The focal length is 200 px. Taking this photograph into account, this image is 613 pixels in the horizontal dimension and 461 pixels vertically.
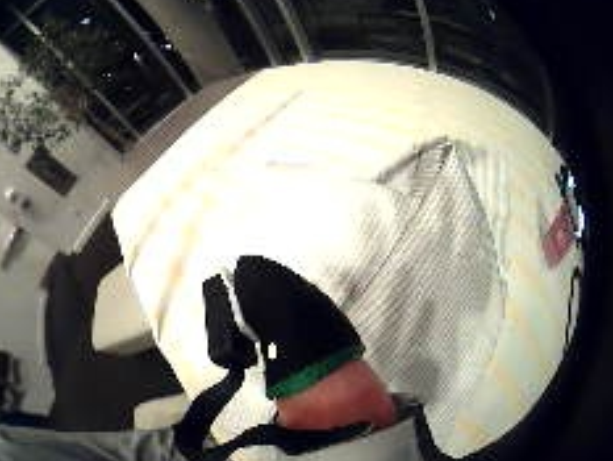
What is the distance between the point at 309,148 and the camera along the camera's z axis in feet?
1.232

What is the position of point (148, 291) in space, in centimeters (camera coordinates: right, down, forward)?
(-28.0, 11.3, 28.5)

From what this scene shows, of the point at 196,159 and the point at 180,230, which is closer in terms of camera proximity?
the point at 180,230

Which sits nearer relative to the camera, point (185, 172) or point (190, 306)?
point (190, 306)

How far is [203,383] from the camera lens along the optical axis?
0.635ft

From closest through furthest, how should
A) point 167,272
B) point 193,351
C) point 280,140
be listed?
point 193,351
point 167,272
point 280,140

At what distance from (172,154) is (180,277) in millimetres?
488

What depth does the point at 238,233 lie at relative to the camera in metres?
0.310

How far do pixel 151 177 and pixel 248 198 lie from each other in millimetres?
435

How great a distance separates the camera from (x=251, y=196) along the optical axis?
344 mm

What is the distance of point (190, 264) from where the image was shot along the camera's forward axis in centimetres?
29.7

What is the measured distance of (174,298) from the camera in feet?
0.876

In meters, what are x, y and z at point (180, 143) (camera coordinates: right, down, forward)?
(-0.409, -0.312, 0.575)

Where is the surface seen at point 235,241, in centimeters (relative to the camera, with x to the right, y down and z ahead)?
(-10.8, 1.6, 30.3)

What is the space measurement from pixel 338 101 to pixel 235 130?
0.273m

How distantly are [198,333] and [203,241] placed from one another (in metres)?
0.156

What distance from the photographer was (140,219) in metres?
0.409

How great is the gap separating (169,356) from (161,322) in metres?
0.061

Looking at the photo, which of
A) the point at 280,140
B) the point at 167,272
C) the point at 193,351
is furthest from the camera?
the point at 280,140

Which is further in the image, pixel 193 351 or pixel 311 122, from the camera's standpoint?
pixel 311 122

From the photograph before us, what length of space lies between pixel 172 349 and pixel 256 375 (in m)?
0.142

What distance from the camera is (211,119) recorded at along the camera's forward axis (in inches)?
23.69

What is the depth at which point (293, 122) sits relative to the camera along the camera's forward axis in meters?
0.443
